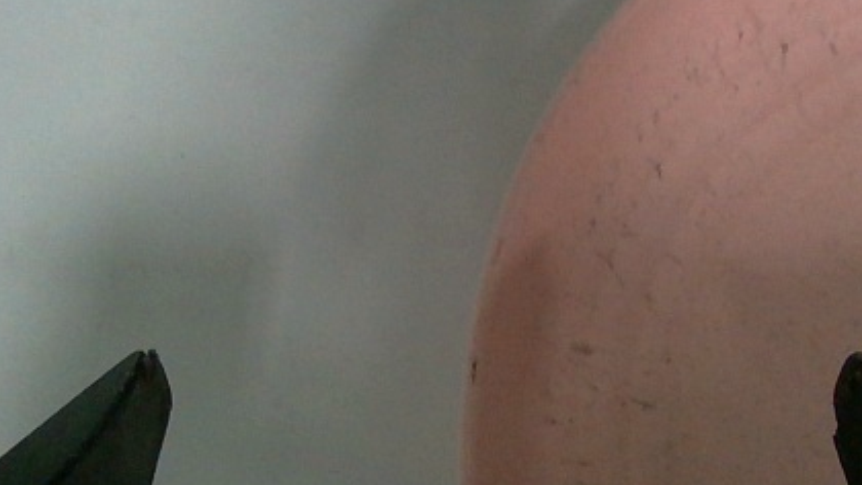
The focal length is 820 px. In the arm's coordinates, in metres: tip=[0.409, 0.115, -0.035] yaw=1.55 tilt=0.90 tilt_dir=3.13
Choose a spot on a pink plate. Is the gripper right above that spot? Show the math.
Pink plate: at (795, 165)
Going straight down, the gripper lands at: (471, 378)
Offset right in the image ≈ 0.062 m
Offset up in the image ≈ 0.043 m
Image right, in the arm's axes = (cos(yaw), sin(yaw)) = (cos(1.55), sin(1.55)) = (0.021, 1.000)
Image up, in the arm's axes = (-sin(yaw), cos(yaw)) = (-1.000, 0.021)
Move = offset right × image right + offset up × image up = 0.062 × (0.021, 1.000) + 0.043 × (-1.000, 0.021) = (-0.042, 0.063) m
New position = tip + move = (0.409, 0.115) + (-0.042, 0.063) = (0.367, 0.178) m
Distance to move = √((-0.042)² + 0.063²) = 0.076 m
Lined up (within 0.02 m)? 0.076 ≥ 0.02, so no
